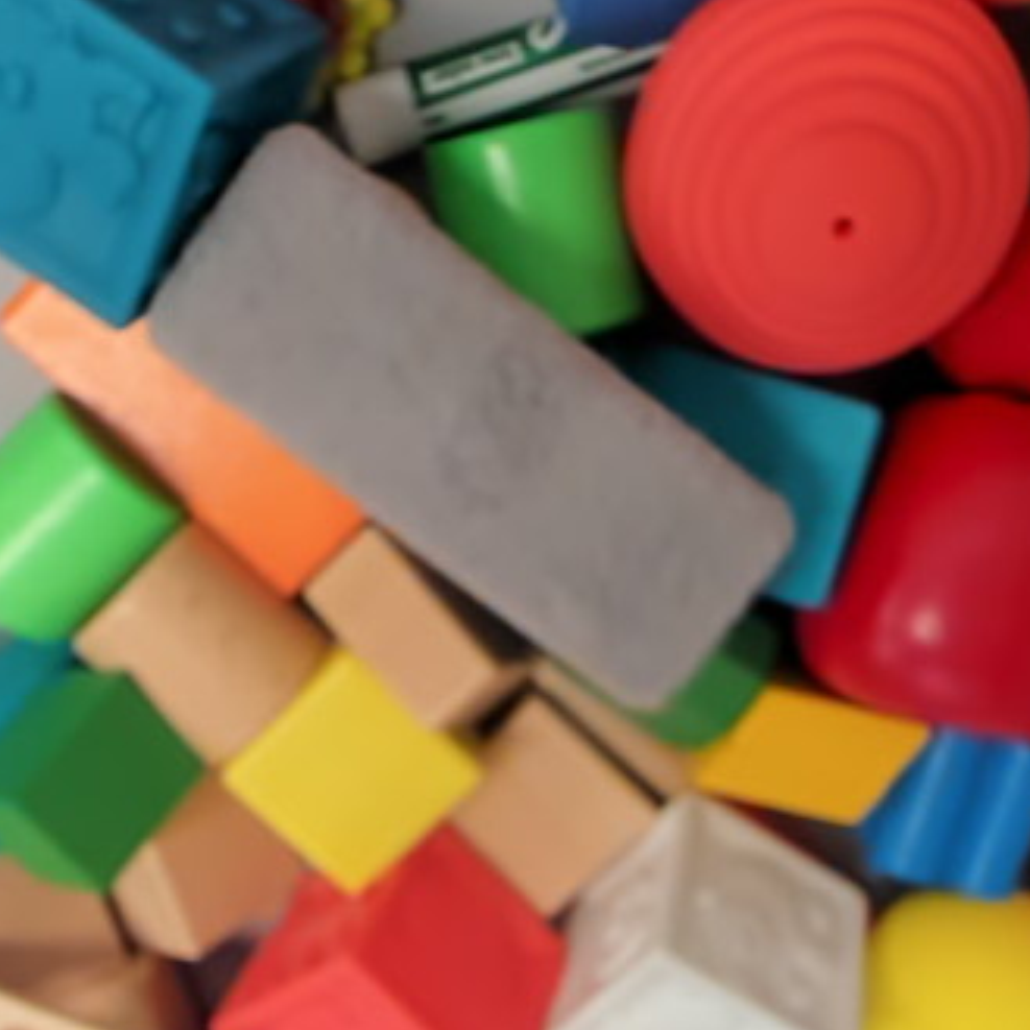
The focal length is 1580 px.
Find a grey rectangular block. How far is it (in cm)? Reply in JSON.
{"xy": [317, 302], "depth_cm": 30.2}
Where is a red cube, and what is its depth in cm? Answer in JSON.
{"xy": [396, 1006], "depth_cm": 35.4}
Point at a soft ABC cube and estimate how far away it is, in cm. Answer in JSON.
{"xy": [108, 61], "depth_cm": 28.0}
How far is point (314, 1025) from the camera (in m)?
0.37
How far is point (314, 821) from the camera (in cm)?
37.0
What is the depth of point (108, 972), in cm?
40.2
